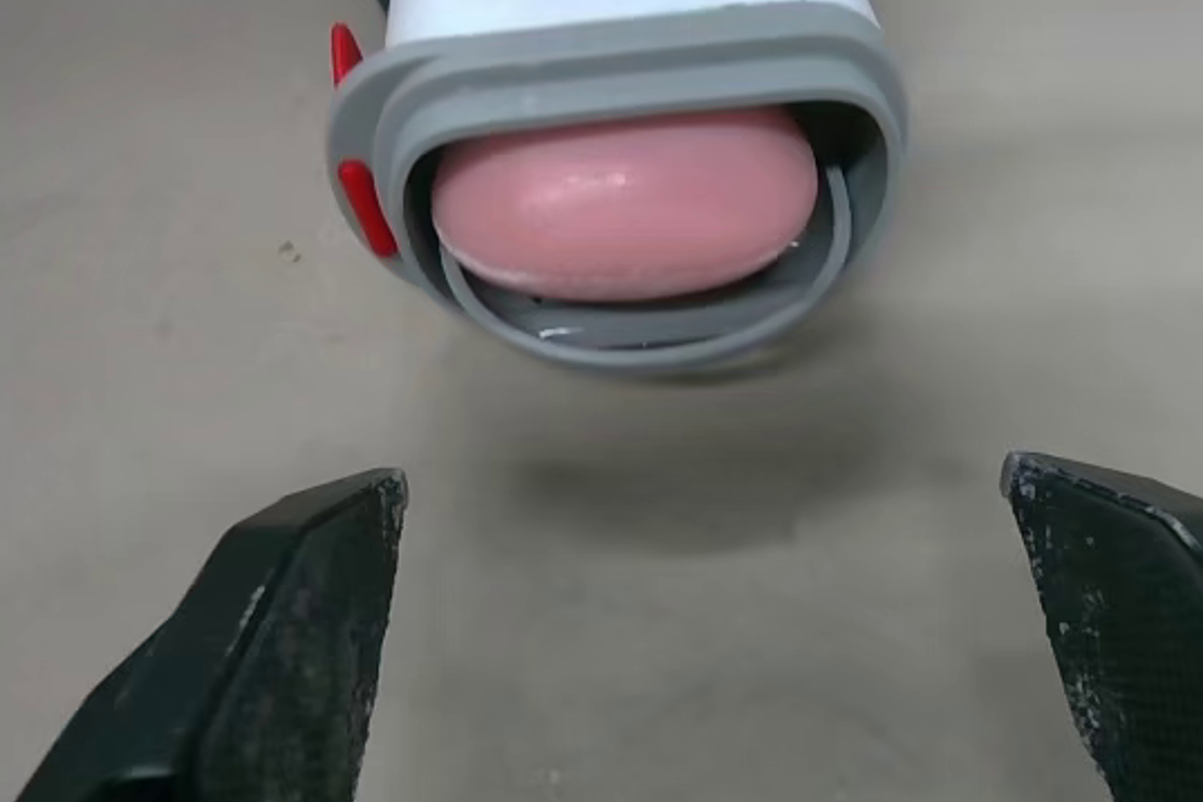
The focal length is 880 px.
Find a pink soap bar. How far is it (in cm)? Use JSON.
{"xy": [670, 204], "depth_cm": 9.7}
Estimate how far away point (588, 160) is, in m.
0.097
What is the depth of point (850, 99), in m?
0.097
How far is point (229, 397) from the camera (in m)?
0.132
